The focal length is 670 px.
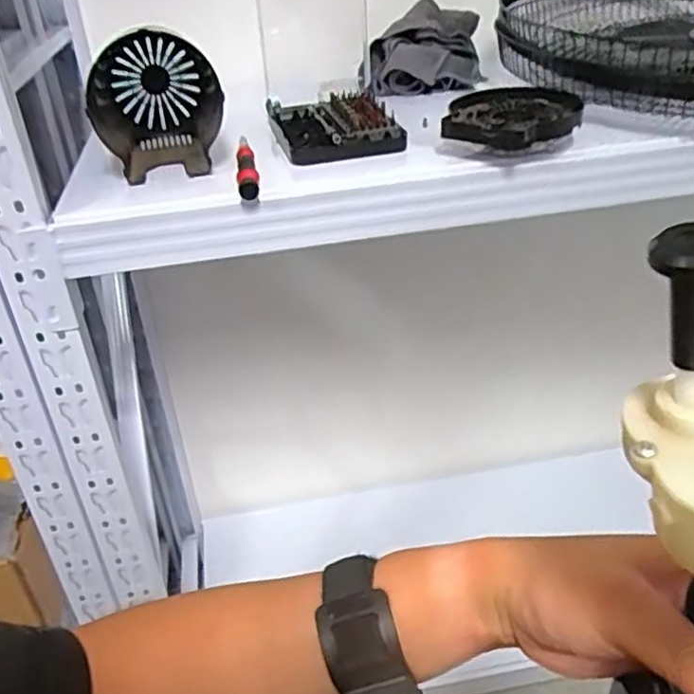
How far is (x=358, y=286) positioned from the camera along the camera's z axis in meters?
1.114

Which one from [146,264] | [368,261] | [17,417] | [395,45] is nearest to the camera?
[146,264]

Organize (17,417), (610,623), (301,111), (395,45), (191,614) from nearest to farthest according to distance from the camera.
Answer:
1. (610,623)
2. (191,614)
3. (17,417)
4. (301,111)
5. (395,45)

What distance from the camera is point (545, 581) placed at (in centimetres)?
28.5

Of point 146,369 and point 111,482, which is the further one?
point 146,369

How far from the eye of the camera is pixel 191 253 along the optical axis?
562 mm

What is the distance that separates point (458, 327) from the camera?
1.180m

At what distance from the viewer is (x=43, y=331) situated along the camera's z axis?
1.894 feet

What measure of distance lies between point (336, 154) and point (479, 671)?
0.801 metres

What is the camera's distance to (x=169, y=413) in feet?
3.838

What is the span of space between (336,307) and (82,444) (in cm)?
57.4

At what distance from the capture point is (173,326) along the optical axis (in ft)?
3.713

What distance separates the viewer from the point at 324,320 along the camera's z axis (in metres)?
1.161

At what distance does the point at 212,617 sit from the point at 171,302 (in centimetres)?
82.3

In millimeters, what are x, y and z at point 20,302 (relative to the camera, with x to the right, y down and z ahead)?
(-281, -38, 559)

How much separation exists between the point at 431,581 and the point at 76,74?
779mm

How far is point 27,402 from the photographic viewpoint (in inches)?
24.38

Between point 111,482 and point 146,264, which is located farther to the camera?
point 111,482

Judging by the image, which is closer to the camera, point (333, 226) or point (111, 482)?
point (333, 226)

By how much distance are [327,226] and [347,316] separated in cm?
58.3

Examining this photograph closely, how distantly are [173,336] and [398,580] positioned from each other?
0.897 meters

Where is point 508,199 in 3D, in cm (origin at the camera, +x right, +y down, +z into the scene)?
(14.3, -13.2, 60.2)

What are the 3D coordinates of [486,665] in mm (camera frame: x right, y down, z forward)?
(205, 471, 1014)
